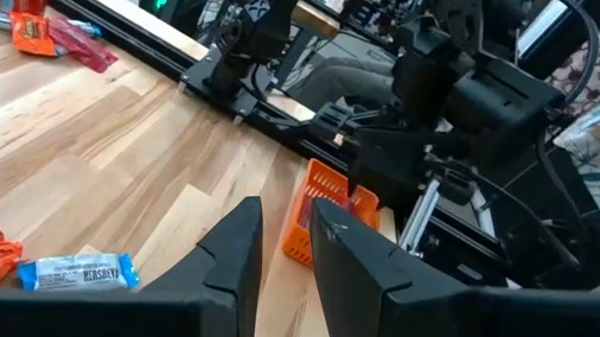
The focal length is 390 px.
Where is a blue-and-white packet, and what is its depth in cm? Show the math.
Location: (81, 274)
Endpoints: (17, 273), (135, 270)
Size in the image = √((135 - 17)² + (273 - 270)²) = 118 px
Physical size ≈ 9.2 cm
Distance = focal length × physical size / size in the image = 390 × 9.2 / 118 = 30.4 cm
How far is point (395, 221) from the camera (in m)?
0.64
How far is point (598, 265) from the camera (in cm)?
59.9
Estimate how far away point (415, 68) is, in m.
0.35
